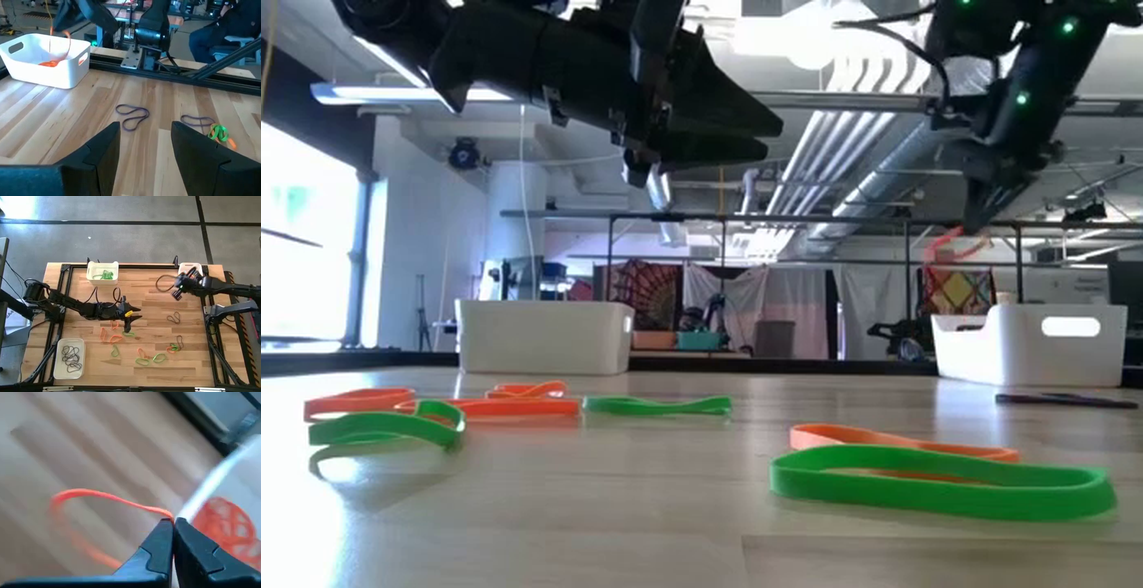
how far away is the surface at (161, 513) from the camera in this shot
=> 272 millimetres.
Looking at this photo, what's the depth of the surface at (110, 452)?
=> 276 millimetres.
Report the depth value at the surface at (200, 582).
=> 62 millimetres.
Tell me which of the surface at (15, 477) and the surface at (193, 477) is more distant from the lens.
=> The surface at (193, 477).
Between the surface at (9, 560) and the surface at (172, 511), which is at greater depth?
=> The surface at (172, 511).
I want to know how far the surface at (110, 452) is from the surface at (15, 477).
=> 105 millimetres.
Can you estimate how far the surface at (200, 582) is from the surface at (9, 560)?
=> 215 millimetres.
